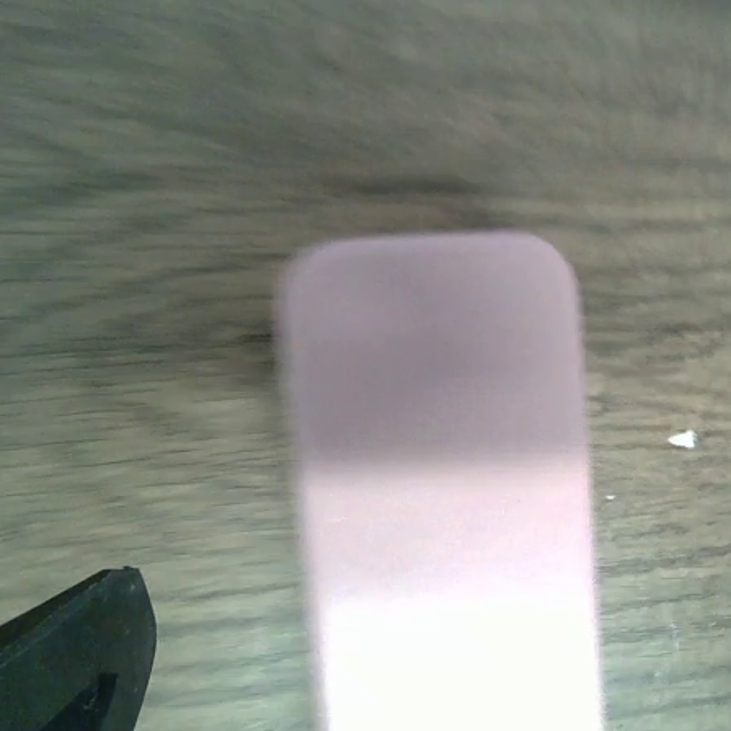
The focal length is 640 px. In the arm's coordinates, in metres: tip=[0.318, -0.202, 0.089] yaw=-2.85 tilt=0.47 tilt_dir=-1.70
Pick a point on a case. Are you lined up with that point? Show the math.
Case: pixel (434, 465)
Where the gripper would land: (404, 525)
Offset right in the picture ≈ 0.007 m
Offset up in the picture ≈ 0.014 m
Picture right, in the arm's axes = (cos(yaw), sin(yaw)) = (cos(-2.85), sin(-2.85)) = (-0.958, -0.287)
Picture up, in the arm's axes = (-sin(yaw), cos(yaw)) = (0.287, -0.958)
Move = offset right × picture right + offset up × picture up = 0.007 × (-0.958, -0.287) + 0.014 × (0.287, -0.958) = (-0.003, -0.015) m
Target = tip + move = (0.318, -0.202) + (-0.003, -0.015) = (0.315, -0.217) m
Distance to move = √((-0.003)² + (-0.015)²) = 0.015 m
Lined up (within 0.02 m)? 0.015 < 0.02, so yes
